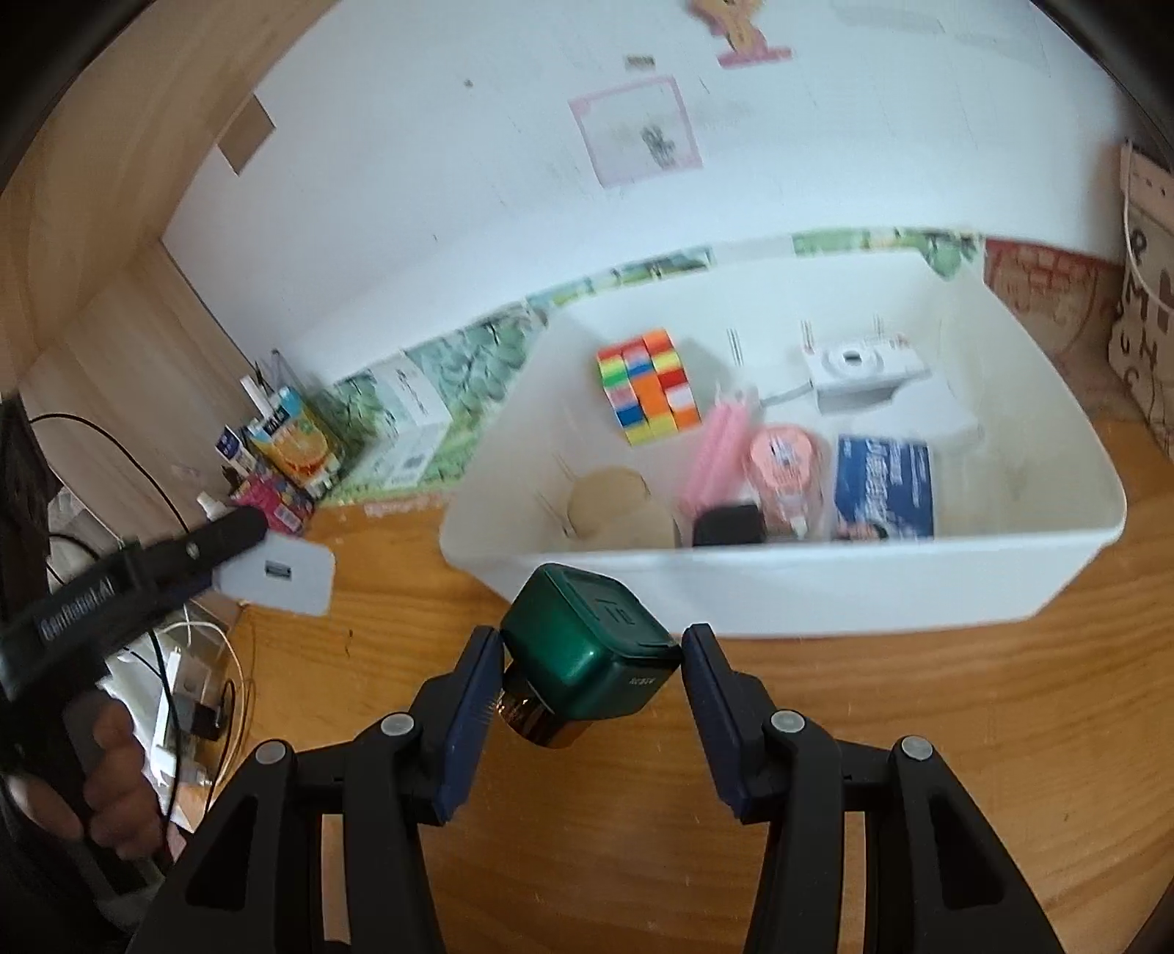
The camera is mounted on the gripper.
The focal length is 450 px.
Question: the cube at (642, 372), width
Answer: 0.055 meters

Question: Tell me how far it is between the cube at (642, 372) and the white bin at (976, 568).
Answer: 0.230 meters

